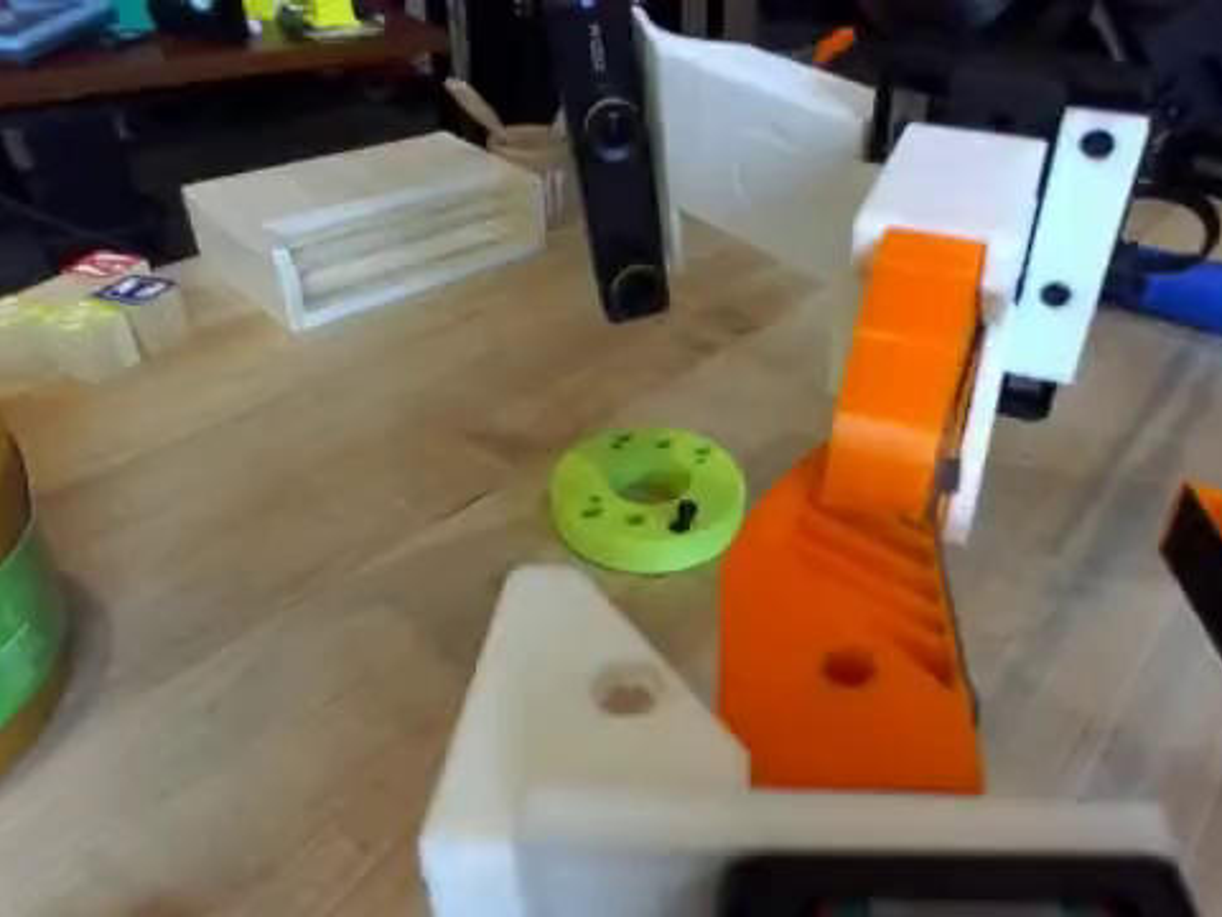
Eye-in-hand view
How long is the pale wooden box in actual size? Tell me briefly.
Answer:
I'd guess 8.2 in.
